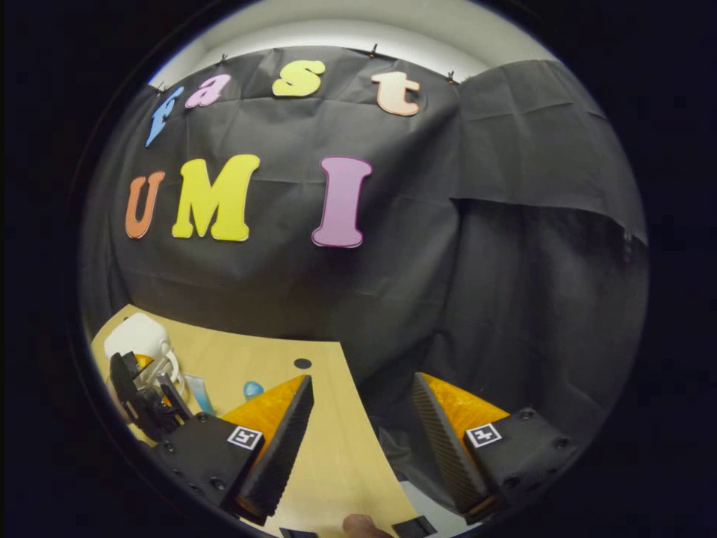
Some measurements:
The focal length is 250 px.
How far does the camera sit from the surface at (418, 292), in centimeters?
89.8cm
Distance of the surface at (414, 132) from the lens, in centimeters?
75.1cm
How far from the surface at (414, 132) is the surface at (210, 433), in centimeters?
97.6cm
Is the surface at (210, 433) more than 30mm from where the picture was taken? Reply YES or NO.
YES
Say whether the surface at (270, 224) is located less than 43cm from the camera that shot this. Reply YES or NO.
NO
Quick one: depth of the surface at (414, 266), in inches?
34.4in
